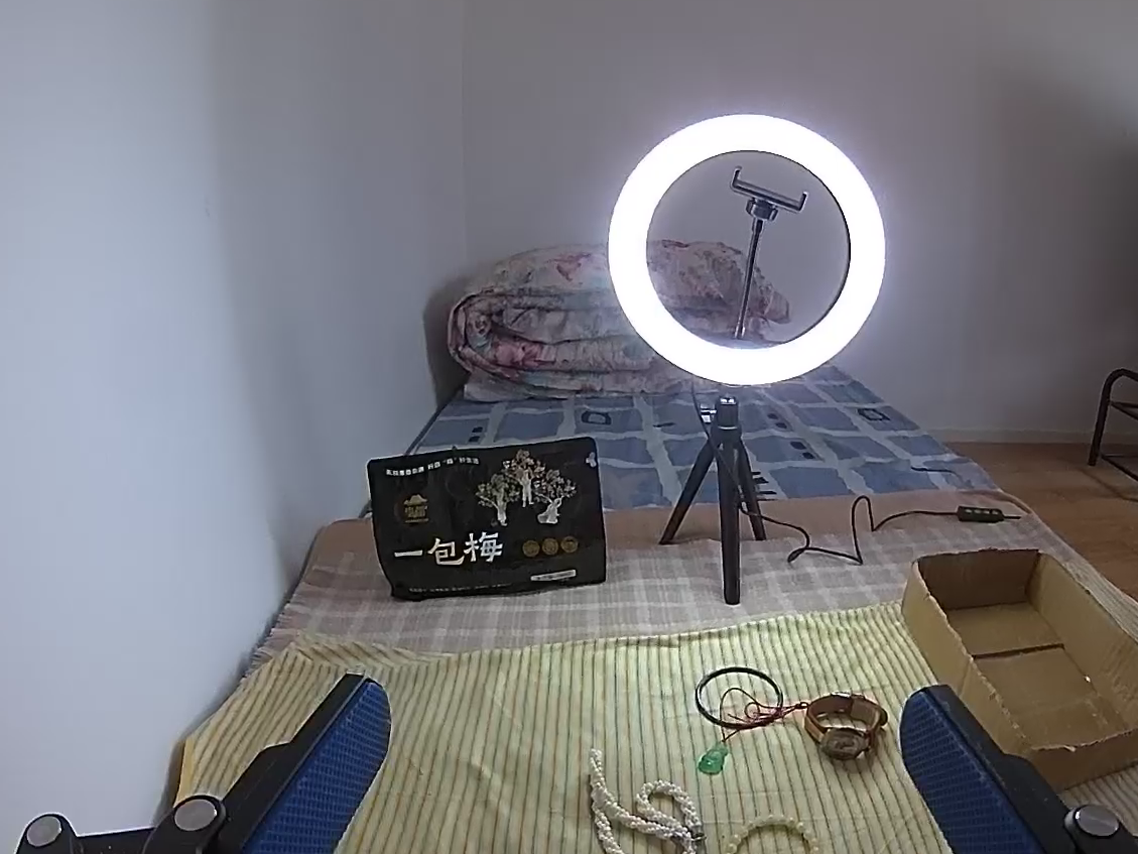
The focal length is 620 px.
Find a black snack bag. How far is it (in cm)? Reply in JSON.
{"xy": [492, 516], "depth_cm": 60.9}
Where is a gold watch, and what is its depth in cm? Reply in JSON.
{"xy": [845, 725], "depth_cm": 45.0}
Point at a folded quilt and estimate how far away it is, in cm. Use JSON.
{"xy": [557, 320], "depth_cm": 126.1}
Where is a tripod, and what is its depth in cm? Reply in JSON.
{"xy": [730, 461], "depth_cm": 62.4}
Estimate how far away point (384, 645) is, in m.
0.540
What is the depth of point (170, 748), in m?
0.367
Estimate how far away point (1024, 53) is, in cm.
134.5
